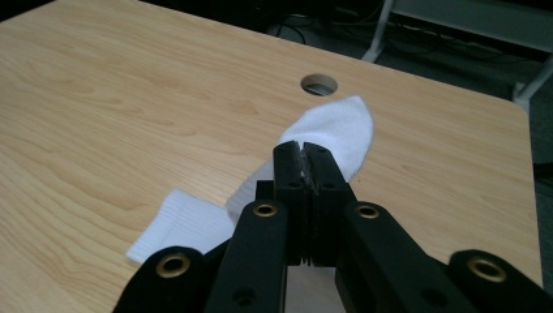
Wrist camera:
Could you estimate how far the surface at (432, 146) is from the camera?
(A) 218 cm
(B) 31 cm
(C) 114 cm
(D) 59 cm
(B) 31 cm
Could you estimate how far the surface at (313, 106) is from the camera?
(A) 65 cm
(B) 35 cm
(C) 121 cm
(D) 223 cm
(B) 35 cm
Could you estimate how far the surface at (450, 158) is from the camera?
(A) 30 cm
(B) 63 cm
(A) 30 cm
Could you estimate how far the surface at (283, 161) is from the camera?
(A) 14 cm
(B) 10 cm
(B) 10 cm
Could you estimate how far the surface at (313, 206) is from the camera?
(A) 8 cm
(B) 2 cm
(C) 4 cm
(A) 8 cm
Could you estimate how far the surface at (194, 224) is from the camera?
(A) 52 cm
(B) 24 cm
(B) 24 cm
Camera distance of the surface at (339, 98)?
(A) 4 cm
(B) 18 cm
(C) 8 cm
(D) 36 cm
(D) 36 cm
